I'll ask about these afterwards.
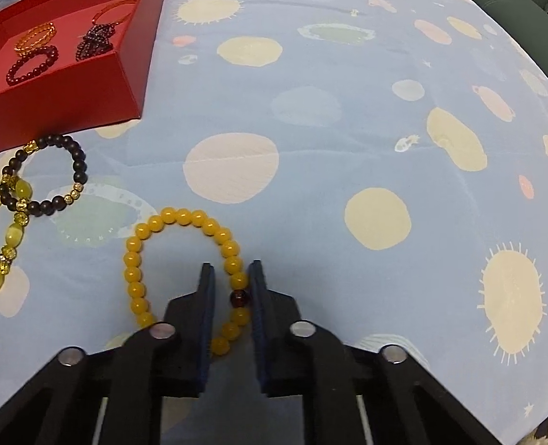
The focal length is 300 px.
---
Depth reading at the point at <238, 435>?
9.9 cm

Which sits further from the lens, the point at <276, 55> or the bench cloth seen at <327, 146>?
the point at <276, 55>

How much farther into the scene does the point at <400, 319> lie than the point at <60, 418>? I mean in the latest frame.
8.1 cm

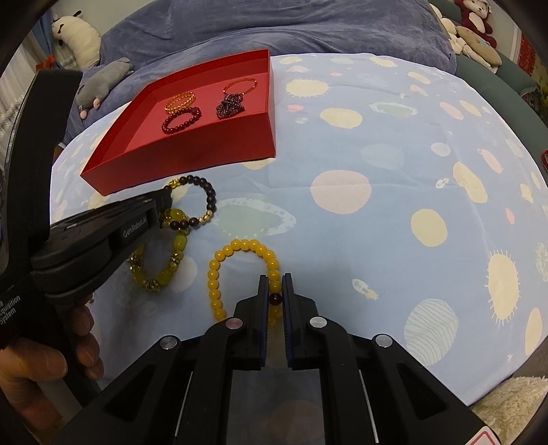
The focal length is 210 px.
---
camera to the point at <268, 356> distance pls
11.5 cm

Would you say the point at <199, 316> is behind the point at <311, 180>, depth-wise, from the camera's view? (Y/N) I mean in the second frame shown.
N

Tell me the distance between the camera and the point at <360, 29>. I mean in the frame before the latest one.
22.2 cm

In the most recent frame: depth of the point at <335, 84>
24.9 cm

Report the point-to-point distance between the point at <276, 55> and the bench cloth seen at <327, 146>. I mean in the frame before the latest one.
9.0 cm

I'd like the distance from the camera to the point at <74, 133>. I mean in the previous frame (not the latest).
15.5 cm

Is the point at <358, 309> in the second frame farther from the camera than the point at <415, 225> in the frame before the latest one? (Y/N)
N

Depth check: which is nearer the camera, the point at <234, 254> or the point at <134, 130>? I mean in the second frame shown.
the point at <234, 254>

